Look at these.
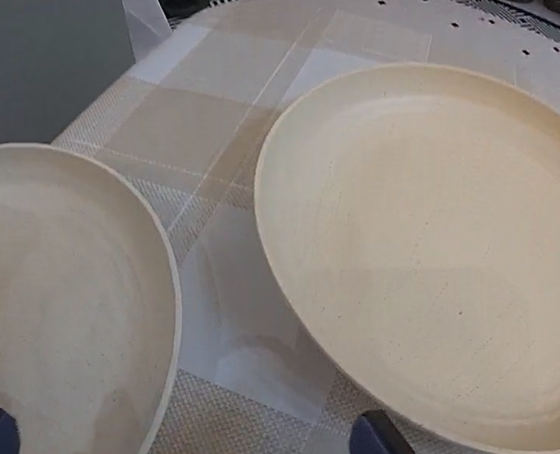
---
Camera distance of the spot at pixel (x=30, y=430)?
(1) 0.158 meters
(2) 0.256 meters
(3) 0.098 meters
1
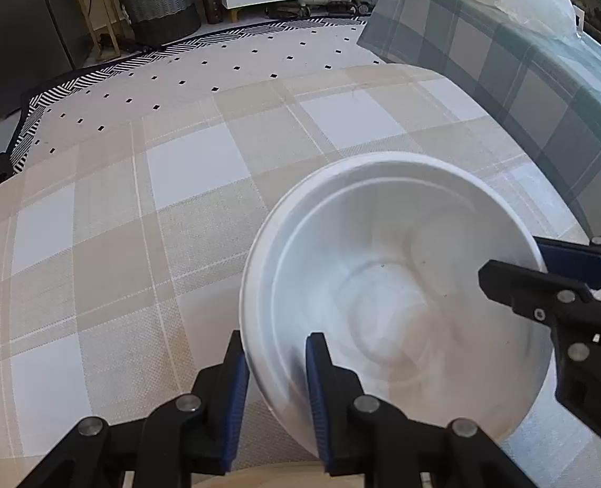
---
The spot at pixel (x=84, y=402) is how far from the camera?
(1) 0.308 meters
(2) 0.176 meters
2
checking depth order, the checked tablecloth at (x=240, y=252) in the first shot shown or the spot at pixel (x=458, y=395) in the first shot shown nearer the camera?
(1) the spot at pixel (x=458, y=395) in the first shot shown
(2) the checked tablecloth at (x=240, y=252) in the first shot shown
1
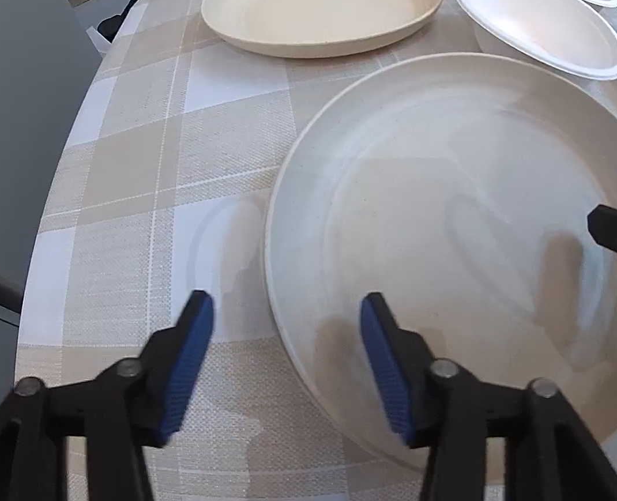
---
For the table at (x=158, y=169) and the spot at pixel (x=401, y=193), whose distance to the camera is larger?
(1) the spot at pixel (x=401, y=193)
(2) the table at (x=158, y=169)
2
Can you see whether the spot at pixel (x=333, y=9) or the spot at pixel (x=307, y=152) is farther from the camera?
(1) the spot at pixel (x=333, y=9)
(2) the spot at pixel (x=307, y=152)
1
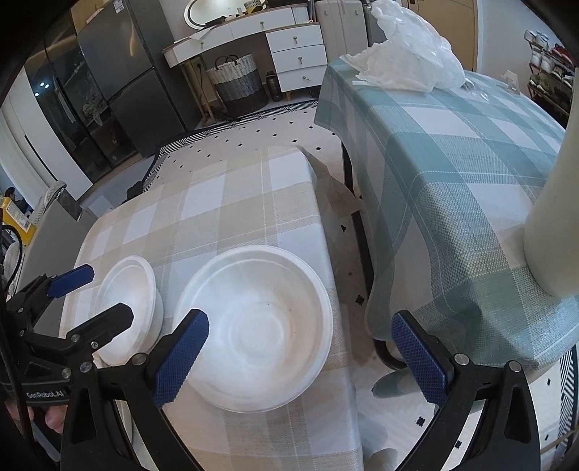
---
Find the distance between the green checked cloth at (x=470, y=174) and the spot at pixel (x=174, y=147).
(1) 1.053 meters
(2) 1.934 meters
2
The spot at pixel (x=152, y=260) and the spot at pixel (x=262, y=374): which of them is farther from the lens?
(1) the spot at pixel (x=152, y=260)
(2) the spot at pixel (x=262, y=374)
1
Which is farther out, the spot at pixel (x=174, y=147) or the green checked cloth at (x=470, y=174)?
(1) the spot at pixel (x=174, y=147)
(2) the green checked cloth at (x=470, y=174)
1
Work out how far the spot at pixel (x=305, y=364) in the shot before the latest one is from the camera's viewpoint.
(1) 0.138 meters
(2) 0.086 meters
1
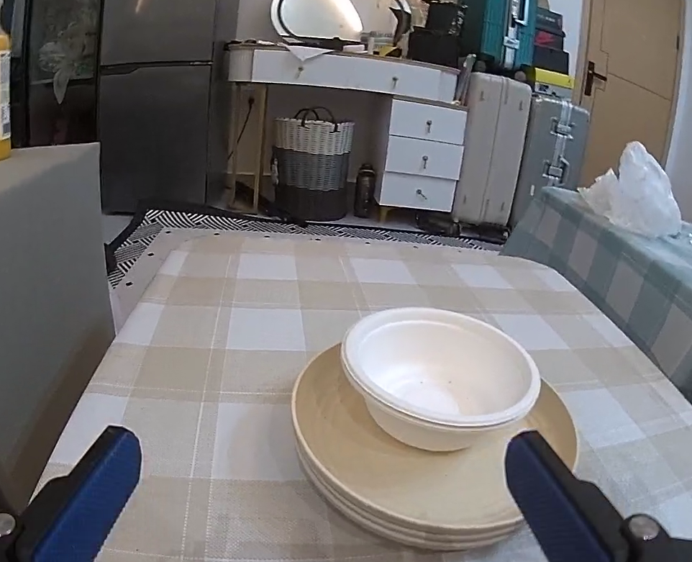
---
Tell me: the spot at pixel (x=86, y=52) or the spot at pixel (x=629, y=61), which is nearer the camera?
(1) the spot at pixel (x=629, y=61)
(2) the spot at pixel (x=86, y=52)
2
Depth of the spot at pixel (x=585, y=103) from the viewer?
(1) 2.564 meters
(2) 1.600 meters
1
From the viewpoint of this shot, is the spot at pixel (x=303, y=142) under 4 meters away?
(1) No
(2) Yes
2
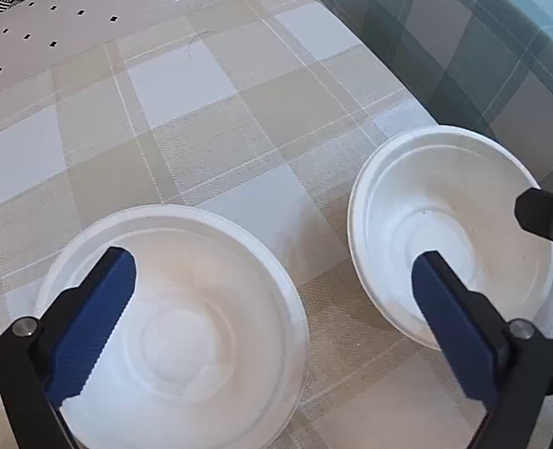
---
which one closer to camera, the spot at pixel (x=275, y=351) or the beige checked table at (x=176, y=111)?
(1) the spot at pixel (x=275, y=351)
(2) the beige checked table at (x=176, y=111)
1
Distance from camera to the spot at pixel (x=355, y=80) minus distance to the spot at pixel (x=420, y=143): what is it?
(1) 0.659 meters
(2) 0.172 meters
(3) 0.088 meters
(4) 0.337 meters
3
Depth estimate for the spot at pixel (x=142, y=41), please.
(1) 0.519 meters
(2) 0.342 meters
2
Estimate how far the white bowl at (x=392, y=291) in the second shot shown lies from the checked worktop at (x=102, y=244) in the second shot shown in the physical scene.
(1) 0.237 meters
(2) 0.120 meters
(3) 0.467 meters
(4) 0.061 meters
1
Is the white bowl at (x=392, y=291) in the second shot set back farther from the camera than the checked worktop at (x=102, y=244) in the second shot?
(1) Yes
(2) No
2
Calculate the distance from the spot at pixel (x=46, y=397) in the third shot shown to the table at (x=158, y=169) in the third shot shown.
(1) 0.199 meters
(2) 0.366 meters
1
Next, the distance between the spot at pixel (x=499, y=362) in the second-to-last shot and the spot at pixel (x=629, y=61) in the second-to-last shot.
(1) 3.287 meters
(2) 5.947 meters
1
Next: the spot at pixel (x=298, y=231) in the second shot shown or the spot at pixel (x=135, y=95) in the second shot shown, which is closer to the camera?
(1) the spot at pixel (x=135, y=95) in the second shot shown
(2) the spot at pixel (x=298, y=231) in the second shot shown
2
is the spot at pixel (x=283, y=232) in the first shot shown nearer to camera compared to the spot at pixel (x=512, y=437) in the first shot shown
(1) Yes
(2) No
2
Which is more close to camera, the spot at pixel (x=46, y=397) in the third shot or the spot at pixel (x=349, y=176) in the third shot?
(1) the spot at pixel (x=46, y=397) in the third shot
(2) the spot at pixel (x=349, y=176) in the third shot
1
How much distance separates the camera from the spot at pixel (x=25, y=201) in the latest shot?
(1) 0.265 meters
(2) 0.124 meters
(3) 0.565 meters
1
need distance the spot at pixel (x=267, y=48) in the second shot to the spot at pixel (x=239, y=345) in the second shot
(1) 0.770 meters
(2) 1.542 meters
2
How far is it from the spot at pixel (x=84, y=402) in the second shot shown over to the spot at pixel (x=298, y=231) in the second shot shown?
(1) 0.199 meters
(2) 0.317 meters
1
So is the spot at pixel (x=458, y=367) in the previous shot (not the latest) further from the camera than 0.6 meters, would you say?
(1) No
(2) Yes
1
